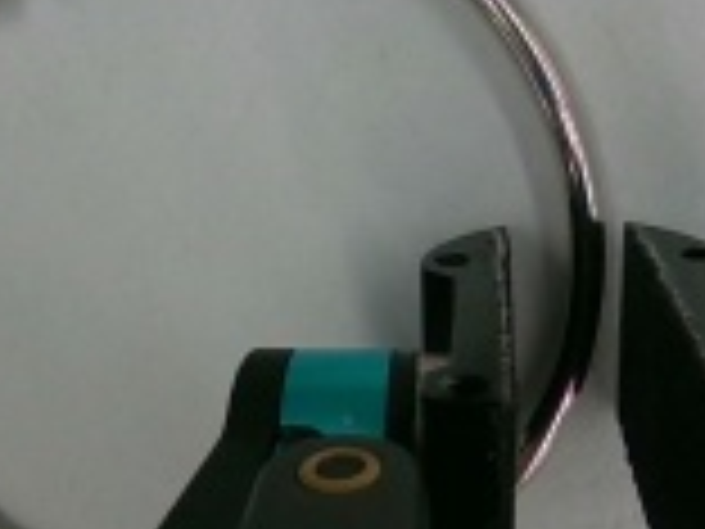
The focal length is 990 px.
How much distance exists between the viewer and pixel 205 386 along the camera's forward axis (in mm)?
115

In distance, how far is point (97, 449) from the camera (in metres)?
0.119

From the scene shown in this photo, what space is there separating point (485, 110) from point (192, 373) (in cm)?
4.5

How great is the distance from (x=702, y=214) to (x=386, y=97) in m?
0.036

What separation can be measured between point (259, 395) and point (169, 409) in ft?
0.130

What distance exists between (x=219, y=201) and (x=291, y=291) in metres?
0.013

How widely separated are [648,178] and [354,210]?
0.032 metres

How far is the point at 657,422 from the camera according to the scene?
8.0cm

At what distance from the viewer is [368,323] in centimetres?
11.1

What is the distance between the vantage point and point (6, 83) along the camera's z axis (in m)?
0.110

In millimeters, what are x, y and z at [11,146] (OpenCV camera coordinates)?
(-37, -13, 112)

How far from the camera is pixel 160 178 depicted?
110 mm

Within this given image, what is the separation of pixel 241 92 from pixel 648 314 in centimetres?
4.9

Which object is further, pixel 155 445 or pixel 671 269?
pixel 155 445

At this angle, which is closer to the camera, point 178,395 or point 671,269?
point 671,269

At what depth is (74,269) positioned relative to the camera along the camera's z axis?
0.374 ft

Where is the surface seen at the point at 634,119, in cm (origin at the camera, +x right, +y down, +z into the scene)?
(3.0, -1.5, 10.1)

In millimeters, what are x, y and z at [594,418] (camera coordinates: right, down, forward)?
(28, 17, 109)

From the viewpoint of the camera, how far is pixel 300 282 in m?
0.111

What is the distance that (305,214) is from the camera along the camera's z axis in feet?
0.357
